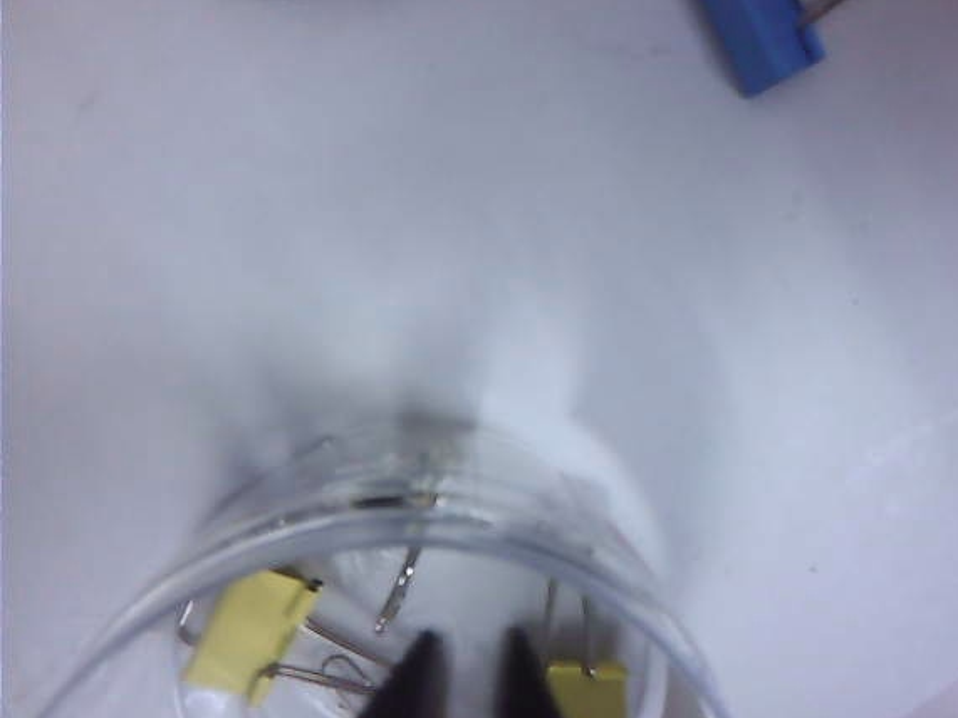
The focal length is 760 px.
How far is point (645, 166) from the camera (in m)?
0.15
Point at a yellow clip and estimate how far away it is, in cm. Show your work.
Pixel: (259, 613)
Edge pixels: (212, 615), (287, 649)
Apparent span = sqrt((287 - 212)^2 + (649 - 615)^2) = 82 px
Actual span ≈ 1.6 cm
Distance = focal length * actual span / apparent span = 760 * 1.6 / 82 = 14.8 cm
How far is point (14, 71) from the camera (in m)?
0.14
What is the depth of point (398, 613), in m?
0.16
